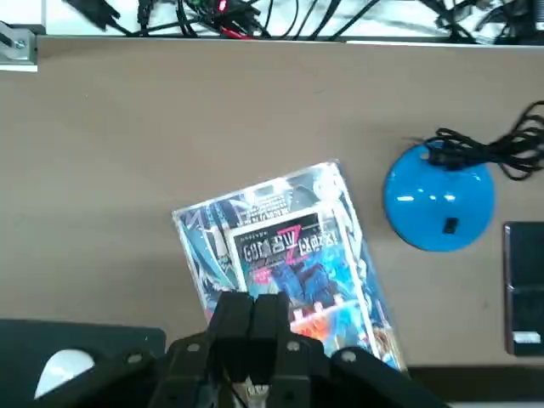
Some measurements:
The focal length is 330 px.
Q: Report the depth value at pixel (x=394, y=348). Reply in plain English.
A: Pixel (x=394, y=348) appears at a camera distance of 40.5 centimeters.
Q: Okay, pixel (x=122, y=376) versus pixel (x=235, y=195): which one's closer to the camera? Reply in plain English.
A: Looking at pixel (x=122, y=376) and pixel (x=235, y=195), the camera sits closer to pixel (x=122, y=376).
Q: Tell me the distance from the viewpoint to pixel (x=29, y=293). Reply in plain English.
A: Pixel (x=29, y=293) lies at roughly 40.1 centimeters from the camera.
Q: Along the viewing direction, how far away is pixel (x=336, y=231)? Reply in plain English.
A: The estimated depth of pixel (x=336, y=231) from the camera is 39.9 centimeters.
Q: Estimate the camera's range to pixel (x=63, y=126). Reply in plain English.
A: Pixel (x=63, y=126) is at a depth of 40.8 centimeters.
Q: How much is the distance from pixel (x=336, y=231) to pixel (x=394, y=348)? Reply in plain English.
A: Straight-line distance, pixel (x=336, y=231) to pixel (x=394, y=348): 16.4 centimeters.
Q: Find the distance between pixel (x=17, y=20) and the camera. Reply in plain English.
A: The estimated depth of pixel (x=17, y=20) from the camera is 41.0 centimeters.
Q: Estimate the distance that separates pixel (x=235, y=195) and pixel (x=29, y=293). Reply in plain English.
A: The estimated distance from pixel (x=29, y=293) to pixel (x=235, y=195) is 28.2 centimeters.
